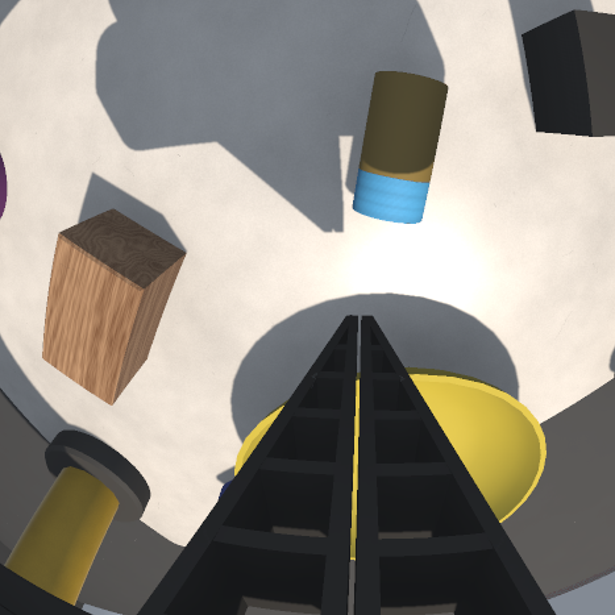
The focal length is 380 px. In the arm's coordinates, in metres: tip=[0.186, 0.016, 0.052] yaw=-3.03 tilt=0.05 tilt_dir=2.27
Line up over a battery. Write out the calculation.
Battery: pixel (399, 146)
Going straight down, the gripper lands at: (357, 270)
Gap right in the image ≈ 0.012 m
Gap up in the image ≈ 0.053 m
Image right, in the arm's axes = (cos(yaw), sin(yaw)) = (cos(-3.03), sin(-3.03)) = (-0.994, -0.111)
Image up, in the arm's axes = (-sin(yaw), cos(yaw)) = (0.111, -0.994)
Move = gap right × image right + gap up × image up = 0.012 × (-0.994, -0.111) + 0.053 × (0.111, -0.994) = (-0.006, -0.054) m
Goal = tip + move = (0.186, 0.016) + (-0.006, -0.054) = (0.180, -0.038) m
Length of the move = √((-0.006)² + (-0.054)²) = 0.054 m
Lined up already (within 0.02 m)? 0.054 ≥ 0.02, so no
